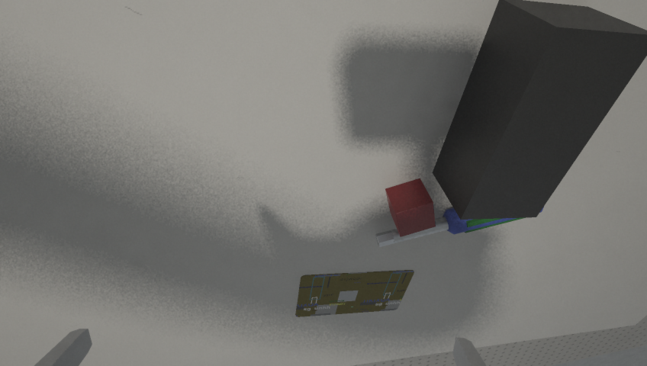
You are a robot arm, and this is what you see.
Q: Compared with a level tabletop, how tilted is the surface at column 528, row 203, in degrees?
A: 0°.
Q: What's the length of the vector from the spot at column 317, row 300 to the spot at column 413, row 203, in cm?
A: 12.4 centimeters.
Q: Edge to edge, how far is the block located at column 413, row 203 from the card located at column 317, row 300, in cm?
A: 6.1 centimeters.
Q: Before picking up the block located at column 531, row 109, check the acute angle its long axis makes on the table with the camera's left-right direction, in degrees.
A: 83°.
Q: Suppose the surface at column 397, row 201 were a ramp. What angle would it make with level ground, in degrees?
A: 90°.
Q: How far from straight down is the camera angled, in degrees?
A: 41°.
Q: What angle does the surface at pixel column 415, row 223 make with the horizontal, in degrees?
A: 0°.
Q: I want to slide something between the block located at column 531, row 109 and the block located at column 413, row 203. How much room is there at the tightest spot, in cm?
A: 0.8 centimeters.
